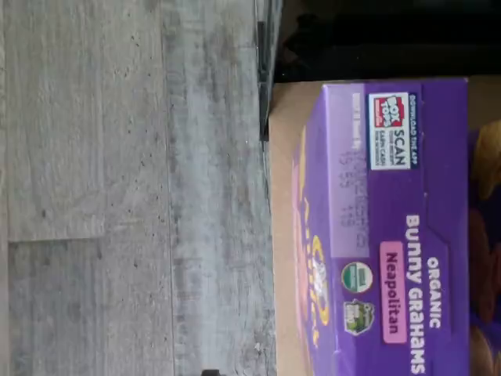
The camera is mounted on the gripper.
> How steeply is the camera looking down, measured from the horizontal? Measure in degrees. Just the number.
86
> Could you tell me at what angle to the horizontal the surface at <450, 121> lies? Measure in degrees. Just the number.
0
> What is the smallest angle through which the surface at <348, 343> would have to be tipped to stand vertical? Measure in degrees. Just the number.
68
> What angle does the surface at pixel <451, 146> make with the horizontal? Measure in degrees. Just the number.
0
